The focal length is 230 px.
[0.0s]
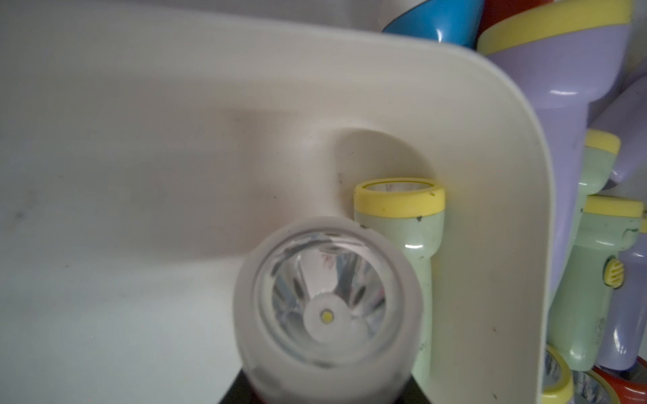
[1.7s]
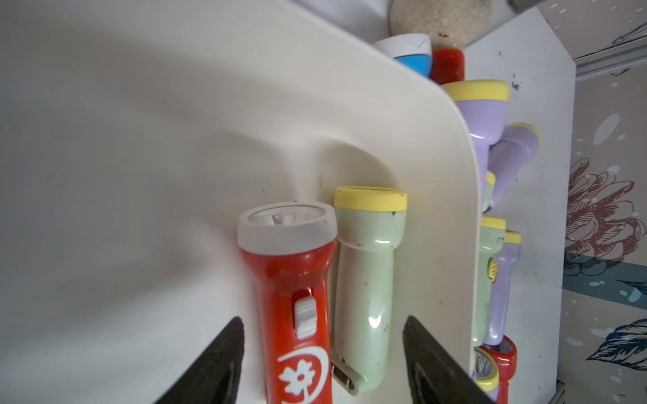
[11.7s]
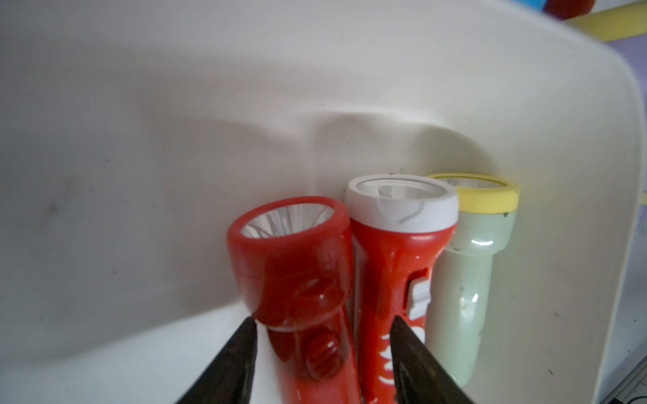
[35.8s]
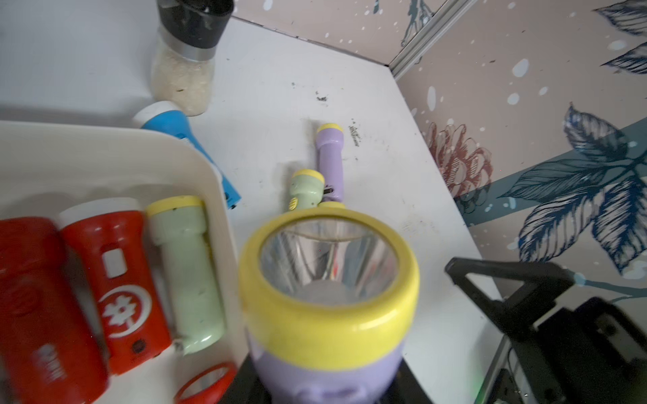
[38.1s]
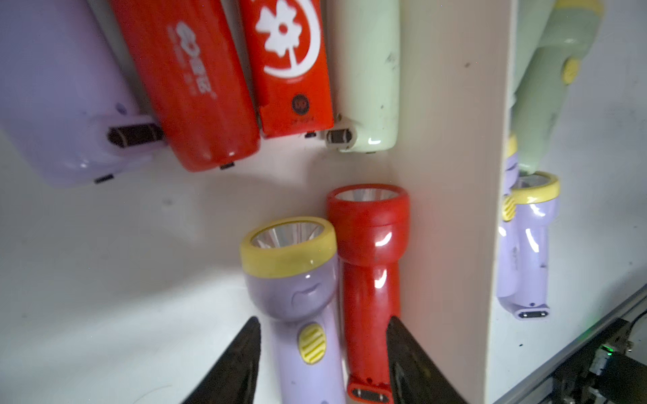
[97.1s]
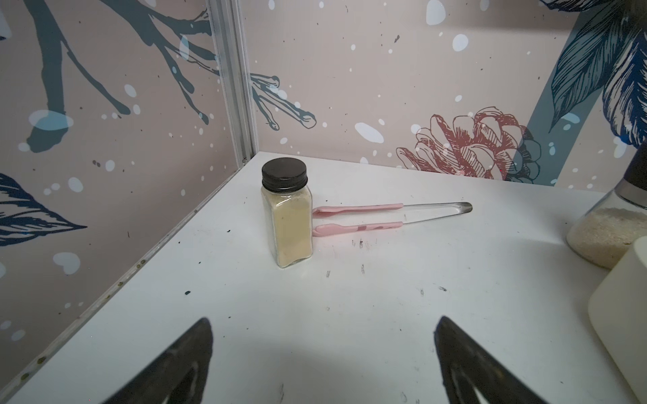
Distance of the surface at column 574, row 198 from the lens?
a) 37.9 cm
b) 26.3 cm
a)
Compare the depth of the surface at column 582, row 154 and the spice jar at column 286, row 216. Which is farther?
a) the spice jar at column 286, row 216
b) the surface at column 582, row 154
b)
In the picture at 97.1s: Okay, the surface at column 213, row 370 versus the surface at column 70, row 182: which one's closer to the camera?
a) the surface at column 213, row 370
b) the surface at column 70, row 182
a)
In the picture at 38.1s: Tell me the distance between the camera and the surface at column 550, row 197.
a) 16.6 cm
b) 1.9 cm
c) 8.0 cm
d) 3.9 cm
a)
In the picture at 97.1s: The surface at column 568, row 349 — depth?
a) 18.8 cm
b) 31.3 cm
a)
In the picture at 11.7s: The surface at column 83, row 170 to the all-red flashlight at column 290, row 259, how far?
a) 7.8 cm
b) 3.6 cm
a)
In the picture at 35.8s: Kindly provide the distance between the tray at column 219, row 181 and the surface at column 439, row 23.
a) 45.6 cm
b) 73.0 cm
b)
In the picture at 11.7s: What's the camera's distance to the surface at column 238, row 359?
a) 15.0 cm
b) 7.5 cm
b)
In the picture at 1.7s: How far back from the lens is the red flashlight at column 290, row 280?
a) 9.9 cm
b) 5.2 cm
a)
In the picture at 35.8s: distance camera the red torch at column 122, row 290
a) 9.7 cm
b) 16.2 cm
b)
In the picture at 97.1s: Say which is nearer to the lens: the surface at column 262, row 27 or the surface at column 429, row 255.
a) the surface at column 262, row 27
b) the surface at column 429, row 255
b)
